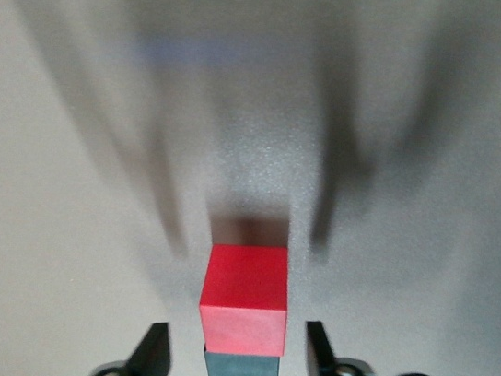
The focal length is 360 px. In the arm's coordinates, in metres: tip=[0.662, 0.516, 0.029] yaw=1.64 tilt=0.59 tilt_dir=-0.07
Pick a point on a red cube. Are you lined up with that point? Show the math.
Red cube: pixel (242, 293)
Spot straight below the gripper: (237, 336)
Error right in the image ≈ 0.003 m
Error up in the image ≈ 0.029 m
Image right, in the arm's axes = (cos(yaw), sin(yaw)) = (cos(1.64), sin(1.64)) = (-0.069, 0.998)
Image up, in the arm's axes = (-sin(yaw), cos(yaw)) = (-0.998, -0.069)
Move = error right * image right + error up * image up = 0.003 * (-0.069, 0.998) + 0.029 * (-0.998, -0.069) = (-0.029, 0.001) m
Goal = tip + move = (0.662, 0.516) + (-0.029, 0.001) = (0.633, 0.517) m
Distance to move = sqrt((-0.029)^2 + 0.001^2) = 0.029 m
Lined up (within 0.02 m)? 0.029 >= 0.02, so no
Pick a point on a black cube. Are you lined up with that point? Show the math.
Black cube: pixel (242, 370)
Spot straight below the gripper: (237, 336)
Error right in the image ≈ 0.003 m
Error up in the image ≈ -0.018 m
Image right, in the arm's axes = (cos(yaw), sin(yaw)) = (cos(1.64), sin(1.64)) = (-0.069, 0.998)
Image up, in the arm's axes = (-sin(yaw), cos(yaw)) = (-0.998, -0.069)
Move = error right * image right + error up * image up = 0.003 * (-0.069, 0.998) + (-0.018) * (-0.998, -0.069) = (0.018, 0.004) m
Goal = tip + move = (0.662, 0.516) + (0.018, 0.004) = (0.680, 0.520) m
Distance to move = sqrt(0.018^2 + 0.004^2) = 0.018 m
Lined up (within 0.02 m)? 0.018 < 0.02, so yes
